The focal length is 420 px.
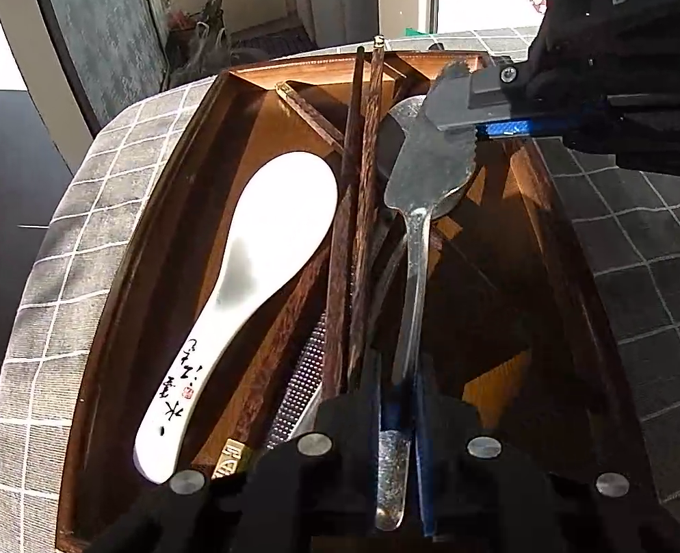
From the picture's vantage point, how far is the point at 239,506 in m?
0.07

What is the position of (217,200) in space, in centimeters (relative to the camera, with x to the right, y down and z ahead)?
(-6.0, -3.6, 19.6)

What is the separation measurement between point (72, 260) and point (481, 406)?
215mm

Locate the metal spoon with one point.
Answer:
[425,187]

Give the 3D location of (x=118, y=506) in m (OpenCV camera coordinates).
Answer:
(-0.076, 0.076, 0.111)

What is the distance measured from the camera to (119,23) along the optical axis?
2.925ft

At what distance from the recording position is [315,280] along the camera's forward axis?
14.8 centimetres

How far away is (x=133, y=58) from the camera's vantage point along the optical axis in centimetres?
100.5

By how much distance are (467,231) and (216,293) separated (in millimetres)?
101

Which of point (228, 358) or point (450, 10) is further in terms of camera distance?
point (450, 10)

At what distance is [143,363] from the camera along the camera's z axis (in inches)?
5.71

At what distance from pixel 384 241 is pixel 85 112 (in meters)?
0.76

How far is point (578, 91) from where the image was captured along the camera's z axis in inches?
3.80

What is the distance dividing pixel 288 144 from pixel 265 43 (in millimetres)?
1840

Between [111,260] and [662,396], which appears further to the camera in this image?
[111,260]

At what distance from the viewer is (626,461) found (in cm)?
8.9

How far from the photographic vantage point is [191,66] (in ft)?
4.53

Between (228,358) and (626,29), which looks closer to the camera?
(626,29)
